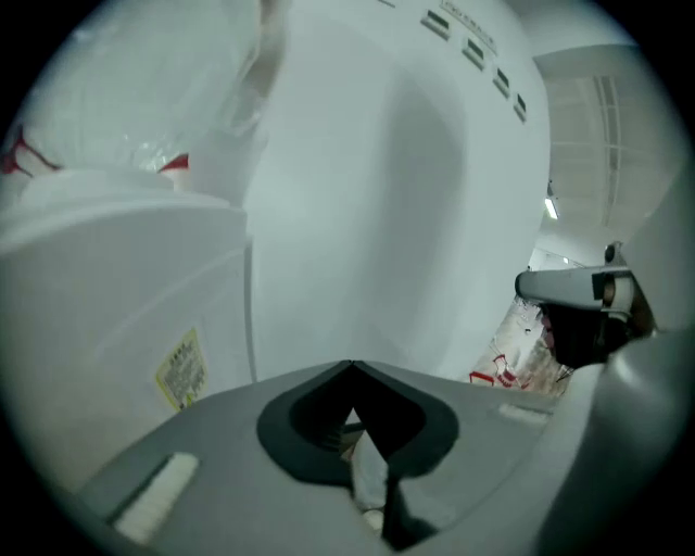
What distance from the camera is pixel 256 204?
0.201m

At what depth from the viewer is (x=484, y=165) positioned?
0.276 m

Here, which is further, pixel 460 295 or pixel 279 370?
pixel 460 295

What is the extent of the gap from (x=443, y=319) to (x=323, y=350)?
0.333 m

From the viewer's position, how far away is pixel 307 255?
0.825 feet

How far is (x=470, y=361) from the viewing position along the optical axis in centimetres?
54.7

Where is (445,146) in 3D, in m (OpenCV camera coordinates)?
(0.187, -0.253, 0.239)

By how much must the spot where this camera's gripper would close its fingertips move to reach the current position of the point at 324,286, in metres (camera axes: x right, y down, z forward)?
(-0.051, -0.037, 0.169)

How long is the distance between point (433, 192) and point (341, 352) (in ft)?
1.258

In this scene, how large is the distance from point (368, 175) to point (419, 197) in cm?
10.5

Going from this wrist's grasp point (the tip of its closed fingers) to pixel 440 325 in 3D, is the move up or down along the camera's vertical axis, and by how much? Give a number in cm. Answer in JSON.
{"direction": "down", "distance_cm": 8.4}

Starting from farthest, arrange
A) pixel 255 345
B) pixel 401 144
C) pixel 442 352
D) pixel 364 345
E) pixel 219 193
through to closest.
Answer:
pixel 442 352 > pixel 364 345 > pixel 255 345 > pixel 401 144 > pixel 219 193

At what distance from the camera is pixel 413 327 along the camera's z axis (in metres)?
0.386

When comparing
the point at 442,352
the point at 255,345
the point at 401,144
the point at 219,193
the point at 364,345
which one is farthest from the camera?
the point at 442,352

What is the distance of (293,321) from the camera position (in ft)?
0.947

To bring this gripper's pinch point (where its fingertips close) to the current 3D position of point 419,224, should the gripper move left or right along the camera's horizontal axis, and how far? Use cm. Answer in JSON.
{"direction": "right", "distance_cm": 12.5}

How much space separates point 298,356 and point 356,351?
0.436 ft

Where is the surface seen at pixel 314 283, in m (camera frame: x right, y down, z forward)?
(-0.058, 0.012, 0.272)

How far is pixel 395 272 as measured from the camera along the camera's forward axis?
0.310 m

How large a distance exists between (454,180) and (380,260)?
230 millimetres

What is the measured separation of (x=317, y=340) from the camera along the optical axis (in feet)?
1.047

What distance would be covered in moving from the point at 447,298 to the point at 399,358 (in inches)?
8.36

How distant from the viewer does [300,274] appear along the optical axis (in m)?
0.259

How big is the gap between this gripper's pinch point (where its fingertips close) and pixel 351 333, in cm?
23.6

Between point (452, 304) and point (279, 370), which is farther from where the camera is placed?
point (452, 304)

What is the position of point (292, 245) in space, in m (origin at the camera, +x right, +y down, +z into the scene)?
(-0.085, -0.047, 0.239)

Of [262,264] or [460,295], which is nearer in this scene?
[262,264]
